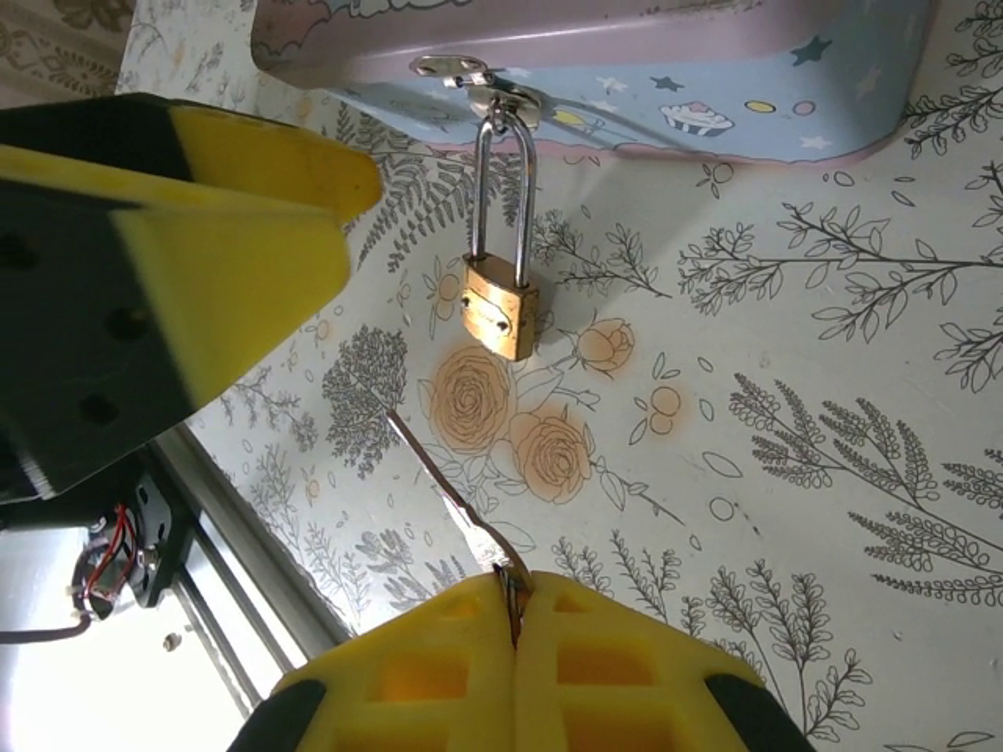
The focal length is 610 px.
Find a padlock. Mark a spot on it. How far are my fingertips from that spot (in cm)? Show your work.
Where the fingertips would meet: pixel (513, 608), depth ≈ 9.3 cm
Padlock: pixel (499, 301), depth ≈ 18.7 cm
Ahead = object depth - fingertip depth = 18.7 - 9.3 = 9.4 cm
Right of the fingertips ≈ -0.3 cm
Down from the fingertips ≈ -5.8 cm
Total distance = √(ahead² + right² + down²) = √(9.4² + (-0.3)² + (-5.8)²) = 11.0 cm
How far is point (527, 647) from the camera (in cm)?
6.9
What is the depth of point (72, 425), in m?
0.102
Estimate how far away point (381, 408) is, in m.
0.249
